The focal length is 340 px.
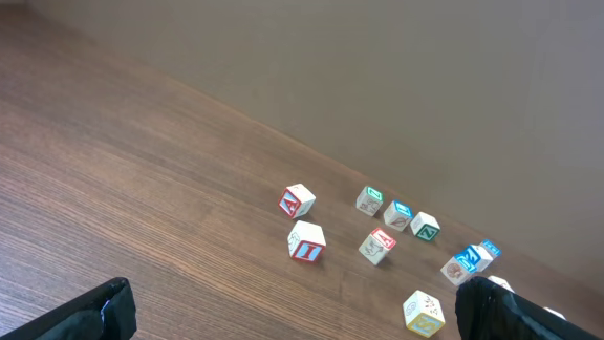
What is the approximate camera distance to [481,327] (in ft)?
0.28

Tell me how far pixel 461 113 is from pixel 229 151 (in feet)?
1.27

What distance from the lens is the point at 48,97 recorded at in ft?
1.32

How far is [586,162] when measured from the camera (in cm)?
57.8

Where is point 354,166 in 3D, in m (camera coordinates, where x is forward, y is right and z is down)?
(0.640, 0.099, -0.007)

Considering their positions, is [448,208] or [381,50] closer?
[381,50]

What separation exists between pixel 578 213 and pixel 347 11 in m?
0.56

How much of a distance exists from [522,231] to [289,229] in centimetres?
51.1

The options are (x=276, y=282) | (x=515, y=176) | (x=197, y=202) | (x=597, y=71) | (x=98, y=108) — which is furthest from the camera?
(x=515, y=176)

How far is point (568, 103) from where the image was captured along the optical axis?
21.33 inches

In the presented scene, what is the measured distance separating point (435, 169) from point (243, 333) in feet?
1.57

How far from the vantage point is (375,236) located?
16.52 inches

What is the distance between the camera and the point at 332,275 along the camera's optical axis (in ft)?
1.21

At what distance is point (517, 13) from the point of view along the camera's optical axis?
1.634 ft

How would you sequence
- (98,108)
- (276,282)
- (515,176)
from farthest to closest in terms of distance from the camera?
(515,176)
(98,108)
(276,282)

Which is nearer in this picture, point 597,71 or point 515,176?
point 597,71

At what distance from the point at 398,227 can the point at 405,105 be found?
20.7 centimetres

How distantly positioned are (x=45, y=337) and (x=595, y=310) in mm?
826

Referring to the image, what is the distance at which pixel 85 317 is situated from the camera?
7.3 cm

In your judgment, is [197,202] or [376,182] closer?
[197,202]

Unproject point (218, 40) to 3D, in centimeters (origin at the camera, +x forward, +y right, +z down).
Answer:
(57.4, -14.0, -21.7)

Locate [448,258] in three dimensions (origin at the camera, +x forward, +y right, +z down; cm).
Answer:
(52.0, 22.6, 13.7)

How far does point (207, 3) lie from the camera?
55.0 centimetres
